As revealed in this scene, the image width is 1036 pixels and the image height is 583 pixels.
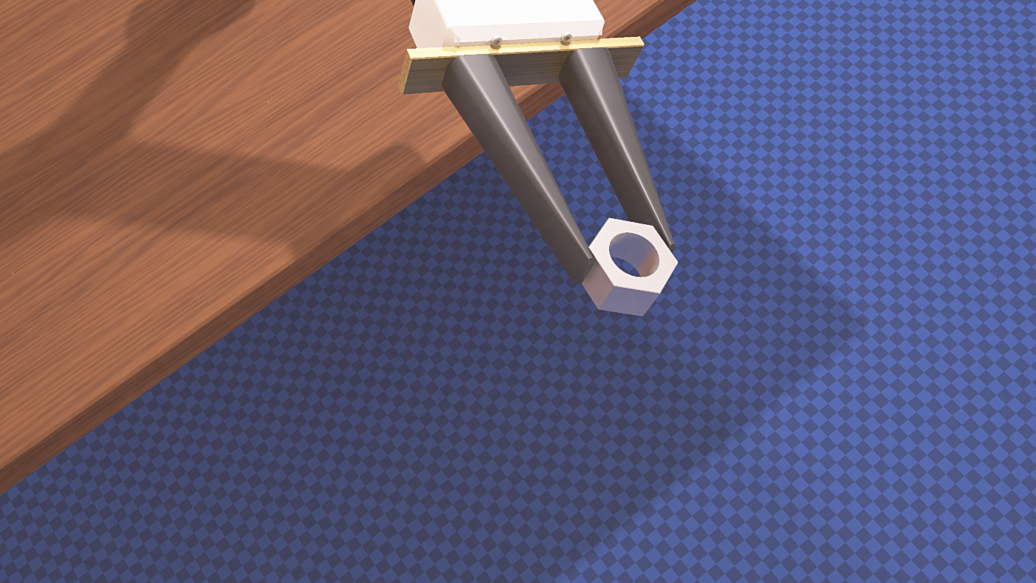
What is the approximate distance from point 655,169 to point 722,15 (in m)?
0.288

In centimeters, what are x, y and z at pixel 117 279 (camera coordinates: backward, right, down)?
(-61.6, -26.6, -0.8)

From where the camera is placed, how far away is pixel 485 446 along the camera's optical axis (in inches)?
47.20

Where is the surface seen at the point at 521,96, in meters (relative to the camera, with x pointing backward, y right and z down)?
(-0.638, 0.002, -0.134)

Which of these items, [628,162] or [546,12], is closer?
[628,162]

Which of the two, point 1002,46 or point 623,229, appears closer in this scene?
point 623,229

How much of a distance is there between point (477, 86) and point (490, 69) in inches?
0.47

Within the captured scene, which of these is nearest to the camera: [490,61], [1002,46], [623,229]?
[623,229]

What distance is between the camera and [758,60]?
1.384 metres

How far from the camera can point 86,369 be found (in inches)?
23.33

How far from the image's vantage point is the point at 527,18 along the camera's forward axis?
1.309 ft

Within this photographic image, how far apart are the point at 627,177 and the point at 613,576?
83.8 centimetres

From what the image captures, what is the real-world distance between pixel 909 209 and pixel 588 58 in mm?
994

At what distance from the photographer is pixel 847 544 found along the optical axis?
3.624ft

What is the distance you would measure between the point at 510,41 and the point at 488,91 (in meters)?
0.033

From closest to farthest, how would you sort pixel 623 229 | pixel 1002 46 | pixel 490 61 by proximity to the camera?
pixel 623 229 → pixel 490 61 → pixel 1002 46

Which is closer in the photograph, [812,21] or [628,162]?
[628,162]

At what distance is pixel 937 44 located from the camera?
53.61 inches

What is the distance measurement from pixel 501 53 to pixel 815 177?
3.287 feet

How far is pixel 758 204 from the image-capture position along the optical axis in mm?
1291

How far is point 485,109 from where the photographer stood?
37.4 cm

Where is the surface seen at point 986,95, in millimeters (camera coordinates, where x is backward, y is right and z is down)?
(-1320, 667, -280)

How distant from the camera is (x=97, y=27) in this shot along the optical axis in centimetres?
70.5
